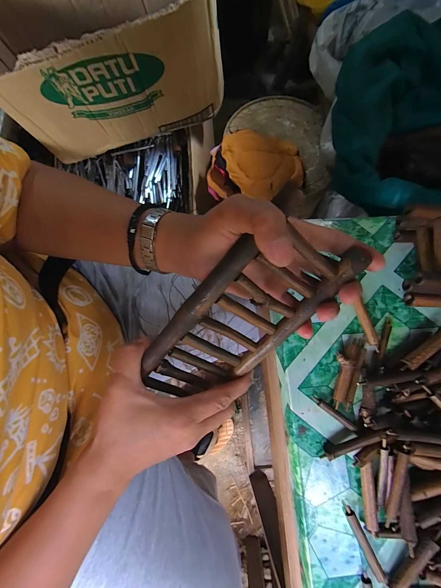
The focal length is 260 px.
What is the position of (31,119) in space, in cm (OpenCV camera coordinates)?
(-31.5, -29.0, 42.6)

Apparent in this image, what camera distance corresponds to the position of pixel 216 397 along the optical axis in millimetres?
226

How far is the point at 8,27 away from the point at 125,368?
0.631 metres

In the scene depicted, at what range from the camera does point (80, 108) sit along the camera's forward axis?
421 millimetres

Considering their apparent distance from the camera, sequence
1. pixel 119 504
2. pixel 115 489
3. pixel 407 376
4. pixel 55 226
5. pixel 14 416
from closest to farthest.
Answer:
1. pixel 14 416
2. pixel 115 489
3. pixel 55 226
4. pixel 407 376
5. pixel 119 504

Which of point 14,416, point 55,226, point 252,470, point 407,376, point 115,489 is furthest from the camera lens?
point 252,470

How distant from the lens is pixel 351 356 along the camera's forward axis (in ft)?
0.911

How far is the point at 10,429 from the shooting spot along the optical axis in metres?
0.190

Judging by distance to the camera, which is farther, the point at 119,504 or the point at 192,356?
the point at 119,504

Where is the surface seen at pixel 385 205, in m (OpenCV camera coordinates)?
(0.219, -0.117, 0.339)

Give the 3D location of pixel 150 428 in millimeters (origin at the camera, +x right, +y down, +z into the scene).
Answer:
(-57, 108, 205)

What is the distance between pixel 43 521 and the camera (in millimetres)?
203

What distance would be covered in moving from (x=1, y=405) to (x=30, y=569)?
0.141m

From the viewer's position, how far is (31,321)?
0.683ft

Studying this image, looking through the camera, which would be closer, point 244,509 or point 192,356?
point 192,356

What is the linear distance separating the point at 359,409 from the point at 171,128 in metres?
0.570

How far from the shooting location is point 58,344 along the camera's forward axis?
25.5 centimetres

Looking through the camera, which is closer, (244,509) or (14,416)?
(14,416)

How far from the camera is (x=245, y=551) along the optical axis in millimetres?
753

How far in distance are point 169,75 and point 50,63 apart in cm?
16.3

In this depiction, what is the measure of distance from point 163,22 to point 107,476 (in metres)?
0.506

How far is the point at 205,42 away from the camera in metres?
0.375

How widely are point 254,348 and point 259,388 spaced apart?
603mm
